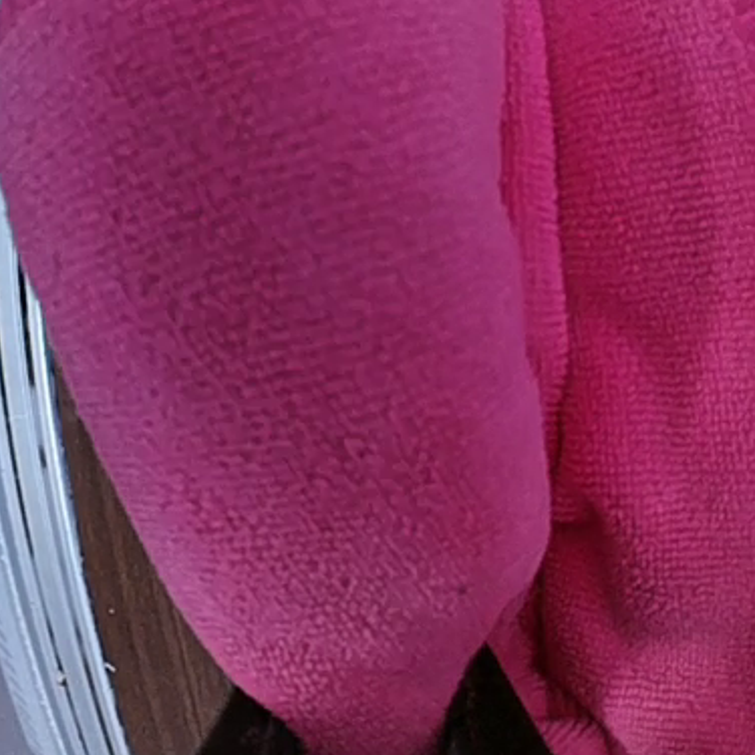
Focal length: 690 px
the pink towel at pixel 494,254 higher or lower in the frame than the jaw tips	higher
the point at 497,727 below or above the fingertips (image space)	below
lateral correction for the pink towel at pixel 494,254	right by 1.0 cm
